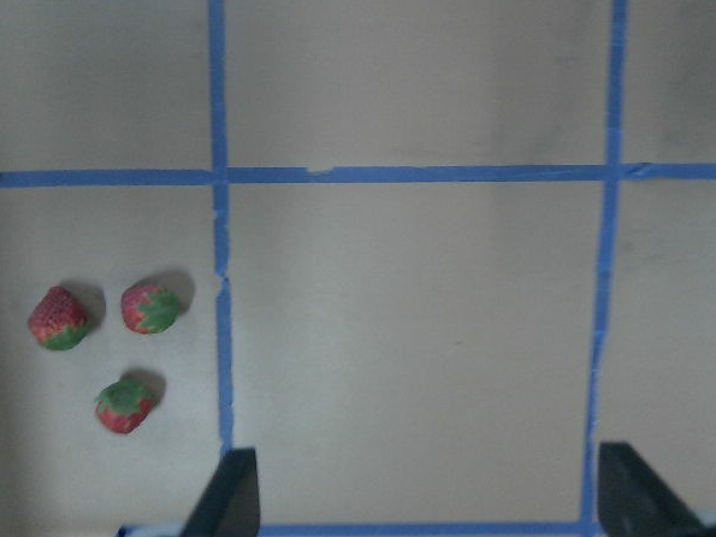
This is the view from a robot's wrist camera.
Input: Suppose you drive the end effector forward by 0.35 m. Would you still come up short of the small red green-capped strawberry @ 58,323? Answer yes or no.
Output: No.
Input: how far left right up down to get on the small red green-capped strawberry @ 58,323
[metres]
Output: left: 0.207, then up: 0.001
